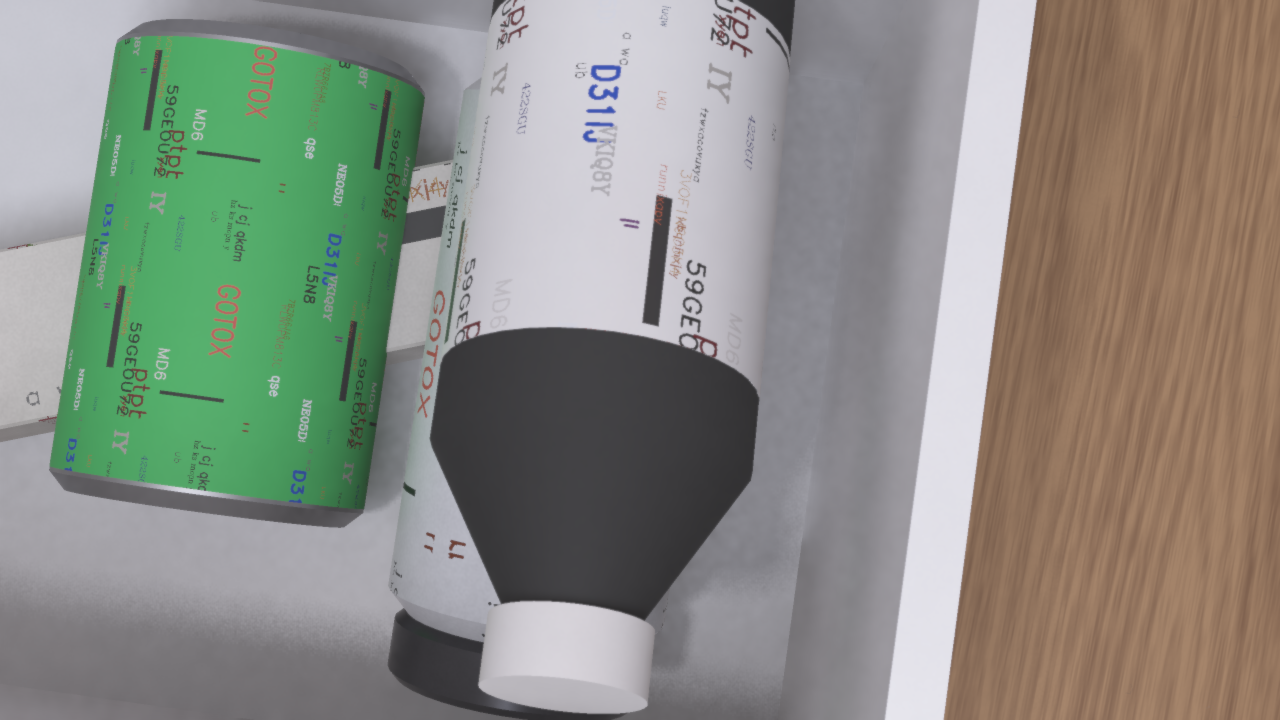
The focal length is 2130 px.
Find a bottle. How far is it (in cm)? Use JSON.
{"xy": [608, 321], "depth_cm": 36.8}
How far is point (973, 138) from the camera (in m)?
0.331
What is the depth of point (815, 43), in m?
0.511
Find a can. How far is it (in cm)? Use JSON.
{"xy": [238, 274], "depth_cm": 47.4}
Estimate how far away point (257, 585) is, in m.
0.543
